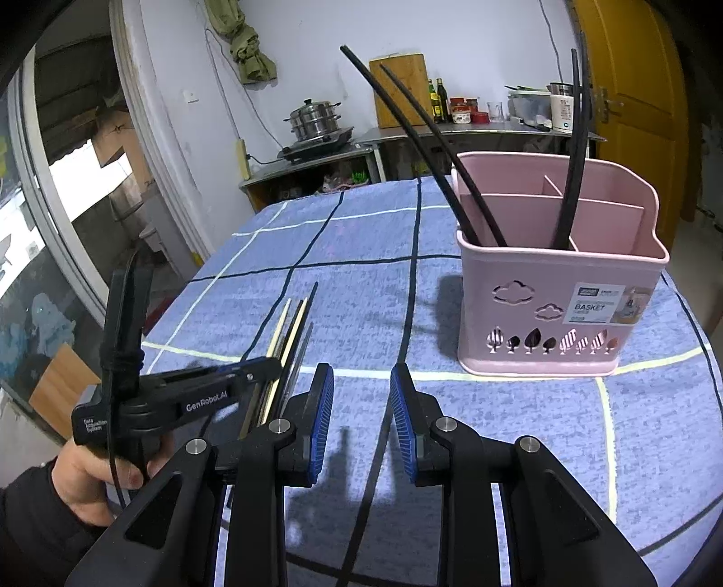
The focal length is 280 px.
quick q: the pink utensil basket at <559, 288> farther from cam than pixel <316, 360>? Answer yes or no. No
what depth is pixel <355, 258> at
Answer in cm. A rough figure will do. Somewhere near 35 cm.
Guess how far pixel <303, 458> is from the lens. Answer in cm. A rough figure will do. Somewhere near 7 cm.
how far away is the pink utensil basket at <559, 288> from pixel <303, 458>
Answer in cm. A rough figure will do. About 15 cm.
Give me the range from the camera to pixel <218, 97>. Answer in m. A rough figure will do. Maybe 1.02 m.
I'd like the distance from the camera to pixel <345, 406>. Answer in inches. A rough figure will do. Pixel <345, 406> sits about 8 in away.
